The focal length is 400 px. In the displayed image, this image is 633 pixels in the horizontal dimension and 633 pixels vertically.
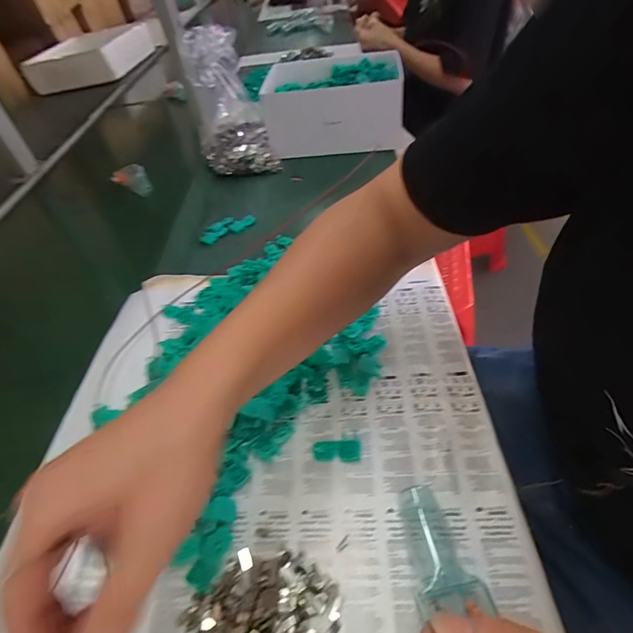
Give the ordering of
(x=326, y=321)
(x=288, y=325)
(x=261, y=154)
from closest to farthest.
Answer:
(x=288, y=325), (x=326, y=321), (x=261, y=154)

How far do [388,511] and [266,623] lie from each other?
117 millimetres

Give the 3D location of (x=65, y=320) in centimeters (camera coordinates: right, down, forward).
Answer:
(-66.1, 1.1, 105.9)

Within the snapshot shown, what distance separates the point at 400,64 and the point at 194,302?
24.55 inches

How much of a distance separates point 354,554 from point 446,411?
0.149m

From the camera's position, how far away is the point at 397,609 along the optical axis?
282 mm

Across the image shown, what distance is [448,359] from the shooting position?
42.2 centimetres

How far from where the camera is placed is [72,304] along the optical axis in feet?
3.390

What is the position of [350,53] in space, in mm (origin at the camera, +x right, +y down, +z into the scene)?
(120, -930, 1422)

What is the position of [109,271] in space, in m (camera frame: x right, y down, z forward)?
(-0.524, -0.113, 1.018)

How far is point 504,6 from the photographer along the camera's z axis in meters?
0.928

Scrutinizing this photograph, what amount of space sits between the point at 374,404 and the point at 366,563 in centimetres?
13.6

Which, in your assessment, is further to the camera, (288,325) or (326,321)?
(326,321)

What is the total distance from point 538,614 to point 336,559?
5.49 inches

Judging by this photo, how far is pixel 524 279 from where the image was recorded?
83.3 centimetres

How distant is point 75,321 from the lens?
1076 mm

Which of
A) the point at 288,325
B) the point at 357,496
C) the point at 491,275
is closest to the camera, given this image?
the point at 288,325

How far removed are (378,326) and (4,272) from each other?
0.855m

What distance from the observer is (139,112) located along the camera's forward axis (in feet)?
3.915

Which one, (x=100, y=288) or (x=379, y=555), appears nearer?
(x=379, y=555)

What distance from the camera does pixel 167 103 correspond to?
1.202 metres

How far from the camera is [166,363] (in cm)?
41.6
